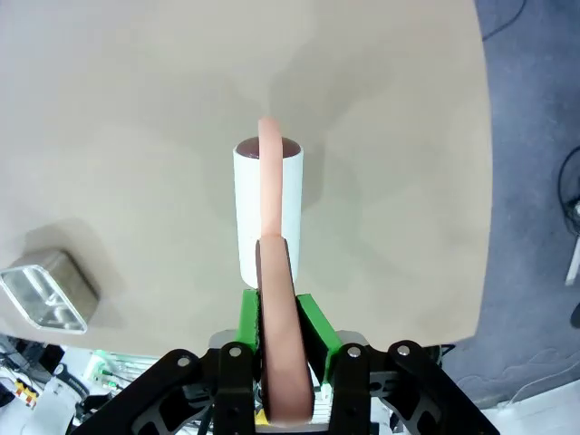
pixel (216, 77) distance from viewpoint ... 24.4 centimetres.
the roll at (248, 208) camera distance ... 19.3 centimetres.
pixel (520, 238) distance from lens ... 102.0 centimetres.
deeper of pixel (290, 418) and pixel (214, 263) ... Pixel (214, 263).
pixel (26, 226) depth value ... 37.9 centimetres.
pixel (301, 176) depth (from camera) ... 19.4 centimetres.
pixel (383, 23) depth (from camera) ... 20.2 centimetres.
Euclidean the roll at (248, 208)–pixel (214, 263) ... 17.8 centimetres.
